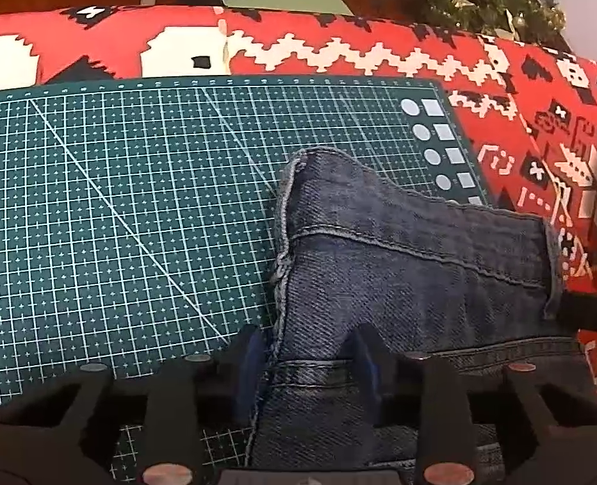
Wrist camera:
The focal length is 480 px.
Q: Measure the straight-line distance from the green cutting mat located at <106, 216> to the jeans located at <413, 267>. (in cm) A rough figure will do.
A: I get 14 cm.
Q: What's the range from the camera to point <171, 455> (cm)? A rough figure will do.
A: It's 7 cm away.
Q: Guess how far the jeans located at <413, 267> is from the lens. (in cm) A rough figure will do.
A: Its depth is about 20 cm.
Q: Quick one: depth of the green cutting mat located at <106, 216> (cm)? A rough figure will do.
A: 20 cm.
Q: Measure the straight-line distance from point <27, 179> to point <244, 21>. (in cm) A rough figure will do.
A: Looks like 16 cm.
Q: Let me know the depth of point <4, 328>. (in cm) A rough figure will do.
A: Somewhere near 17 cm.
